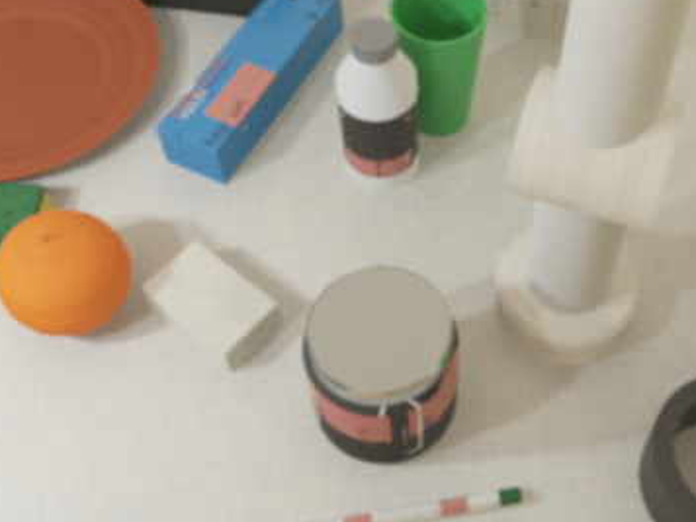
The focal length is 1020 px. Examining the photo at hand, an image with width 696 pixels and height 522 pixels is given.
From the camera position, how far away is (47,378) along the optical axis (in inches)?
26.80

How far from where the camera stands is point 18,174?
0.746m

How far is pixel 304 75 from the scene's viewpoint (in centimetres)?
79.6

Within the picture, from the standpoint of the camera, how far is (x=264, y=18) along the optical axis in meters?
0.785

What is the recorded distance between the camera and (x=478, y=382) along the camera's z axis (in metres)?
0.654

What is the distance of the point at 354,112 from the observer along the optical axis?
0.674 metres
